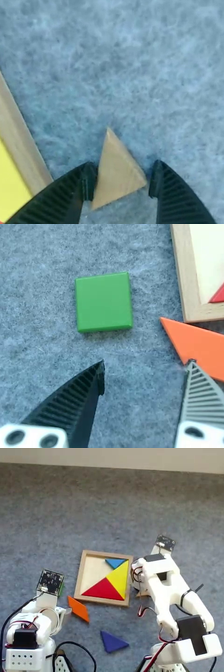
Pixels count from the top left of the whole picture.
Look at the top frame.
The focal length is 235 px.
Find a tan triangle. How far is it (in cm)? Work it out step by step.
Location: (117, 171)
Opposite edges: (98, 168), (145, 177)
Span in pixels = sqrt((145 - 98)^2 + (177 - 168)^2) = 48 px
Actual span: about 2.5 cm
Distance = focal length * actual span / span in pixels = 235 * 2.5 / 48 = 12.2 cm
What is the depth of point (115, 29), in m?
0.096
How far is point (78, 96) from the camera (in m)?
0.108
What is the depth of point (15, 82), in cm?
10.7
